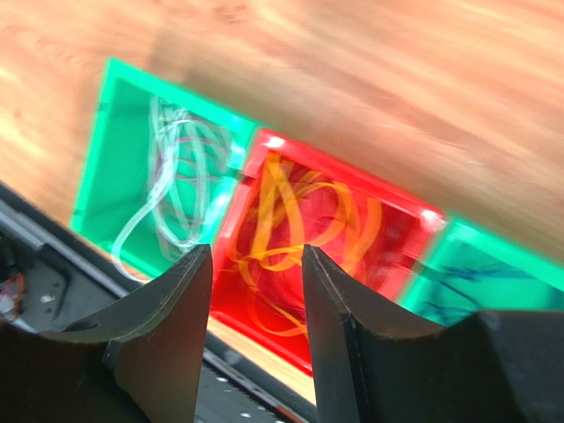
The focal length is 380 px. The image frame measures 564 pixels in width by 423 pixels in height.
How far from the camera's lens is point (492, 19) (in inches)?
10.04

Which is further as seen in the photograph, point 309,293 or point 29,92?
point 29,92

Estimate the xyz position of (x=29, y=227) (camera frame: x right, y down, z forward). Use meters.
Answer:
(-0.298, 0.018, 0.424)

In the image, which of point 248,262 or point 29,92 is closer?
point 248,262

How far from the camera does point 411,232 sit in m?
0.227

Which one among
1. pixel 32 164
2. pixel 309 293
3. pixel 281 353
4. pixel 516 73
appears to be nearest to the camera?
pixel 309 293

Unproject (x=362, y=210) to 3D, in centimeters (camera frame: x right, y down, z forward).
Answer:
(5.4, -0.1, 26.4)

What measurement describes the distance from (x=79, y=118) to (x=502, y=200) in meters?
0.380

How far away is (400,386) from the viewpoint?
0.177ft

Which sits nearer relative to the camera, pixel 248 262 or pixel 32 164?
pixel 248 262

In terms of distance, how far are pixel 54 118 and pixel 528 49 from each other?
413mm

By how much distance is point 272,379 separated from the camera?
37.6cm

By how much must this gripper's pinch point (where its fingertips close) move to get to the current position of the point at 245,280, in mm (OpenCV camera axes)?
(-23, 46, 191)

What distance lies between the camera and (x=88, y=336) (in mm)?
61

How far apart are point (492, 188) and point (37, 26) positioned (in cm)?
43.3

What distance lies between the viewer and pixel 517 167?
0.886 ft

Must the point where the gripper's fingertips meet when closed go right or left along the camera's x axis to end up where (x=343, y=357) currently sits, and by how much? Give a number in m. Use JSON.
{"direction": "right", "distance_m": 0.023}

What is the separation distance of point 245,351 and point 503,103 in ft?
0.991

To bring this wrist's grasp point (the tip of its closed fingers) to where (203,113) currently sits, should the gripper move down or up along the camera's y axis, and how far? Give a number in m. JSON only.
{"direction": "up", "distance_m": 0.080}

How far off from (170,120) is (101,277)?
20.4 centimetres

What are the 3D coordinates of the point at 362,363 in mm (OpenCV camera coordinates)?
(13, 24, 62)

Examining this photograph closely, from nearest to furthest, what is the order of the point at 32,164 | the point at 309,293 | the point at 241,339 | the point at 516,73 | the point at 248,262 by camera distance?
1. the point at 309,293
2. the point at 516,73
3. the point at 248,262
4. the point at 241,339
5. the point at 32,164

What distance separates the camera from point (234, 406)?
1.278 feet

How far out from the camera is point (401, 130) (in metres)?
0.285

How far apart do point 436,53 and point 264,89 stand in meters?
0.128

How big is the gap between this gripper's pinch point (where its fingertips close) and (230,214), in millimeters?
106

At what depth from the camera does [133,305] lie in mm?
86
